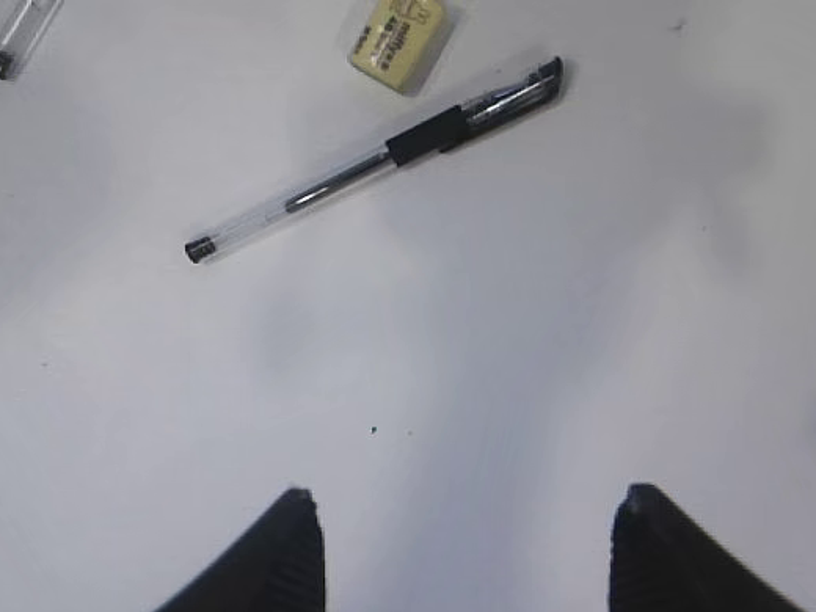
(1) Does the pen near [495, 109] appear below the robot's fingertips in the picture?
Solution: No.
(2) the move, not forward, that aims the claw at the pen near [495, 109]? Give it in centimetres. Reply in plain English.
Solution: To line the gripper up with the pen near [495, 109], it should move 1.6 cm right and 3.7 cm up.
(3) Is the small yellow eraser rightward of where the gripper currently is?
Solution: no
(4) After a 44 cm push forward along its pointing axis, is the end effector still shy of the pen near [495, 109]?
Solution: no
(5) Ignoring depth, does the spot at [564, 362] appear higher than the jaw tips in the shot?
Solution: Yes.
